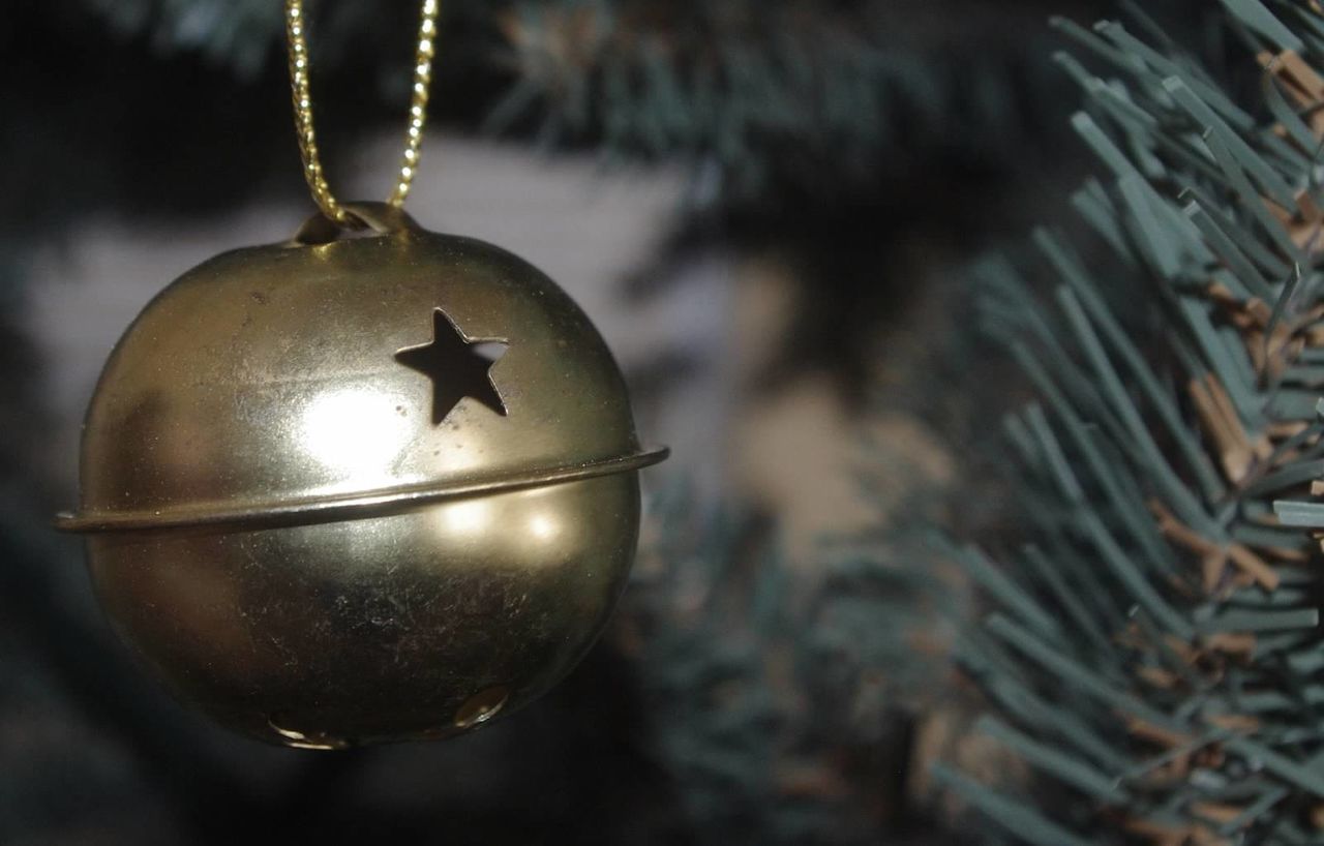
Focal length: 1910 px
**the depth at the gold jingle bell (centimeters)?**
14.0 cm

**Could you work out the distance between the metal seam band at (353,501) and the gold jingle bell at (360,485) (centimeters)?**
0.2 cm

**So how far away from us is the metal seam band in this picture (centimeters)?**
13.8 cm

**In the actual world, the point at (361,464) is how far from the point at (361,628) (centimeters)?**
1.2 cm

